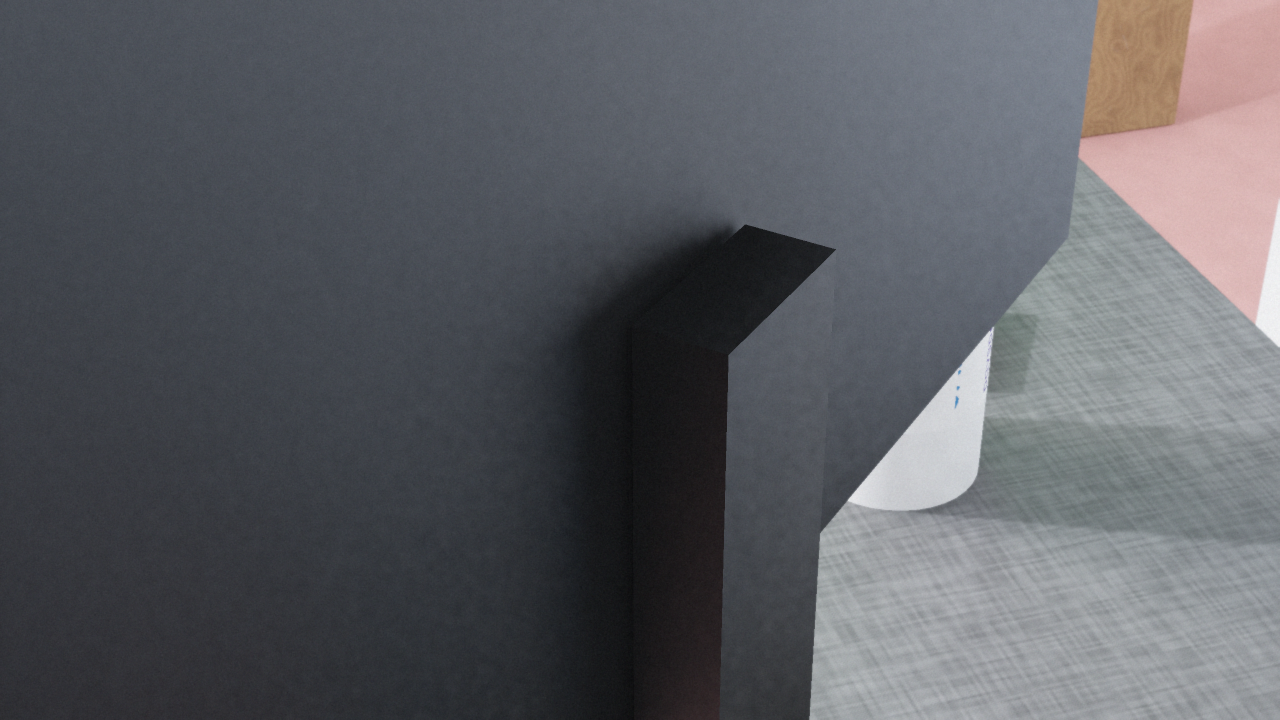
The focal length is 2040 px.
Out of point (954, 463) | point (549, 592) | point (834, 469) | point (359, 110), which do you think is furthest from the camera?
point (954, 463)

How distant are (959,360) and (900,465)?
16.6 cm

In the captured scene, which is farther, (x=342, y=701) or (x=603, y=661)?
(x=603, y=661)

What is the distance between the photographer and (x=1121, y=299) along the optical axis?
1017 mm

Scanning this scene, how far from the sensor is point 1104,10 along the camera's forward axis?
2.497 m

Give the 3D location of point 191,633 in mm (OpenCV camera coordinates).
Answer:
(-77, 47, 351)

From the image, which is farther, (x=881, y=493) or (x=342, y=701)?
(x=881, y=493)

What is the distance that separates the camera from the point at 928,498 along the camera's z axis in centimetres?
86.9

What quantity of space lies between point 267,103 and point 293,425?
6.2 cm

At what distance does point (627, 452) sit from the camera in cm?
48.5

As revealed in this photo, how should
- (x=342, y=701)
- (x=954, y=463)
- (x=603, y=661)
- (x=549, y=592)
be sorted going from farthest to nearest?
1. (x=954, y=463)
2. (x=603, y=661)
3. (x=549, y=592)
4. (x=342, y=701)

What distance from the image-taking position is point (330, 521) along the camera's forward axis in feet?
1.247

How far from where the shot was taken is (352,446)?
0.380 meters

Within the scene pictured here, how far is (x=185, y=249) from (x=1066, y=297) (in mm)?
753

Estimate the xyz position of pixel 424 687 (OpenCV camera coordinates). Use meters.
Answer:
(-0.045, 0.069, 0.430)

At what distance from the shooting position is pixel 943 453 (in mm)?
859

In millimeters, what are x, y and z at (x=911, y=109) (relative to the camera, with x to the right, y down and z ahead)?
(78, -72, 590)

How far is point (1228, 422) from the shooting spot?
926mm

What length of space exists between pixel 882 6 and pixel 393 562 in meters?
0.228

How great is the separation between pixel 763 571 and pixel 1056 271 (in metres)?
0.568

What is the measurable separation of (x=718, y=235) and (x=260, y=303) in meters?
0.176

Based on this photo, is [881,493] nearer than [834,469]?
No

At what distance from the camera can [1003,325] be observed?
99.7 centimetres
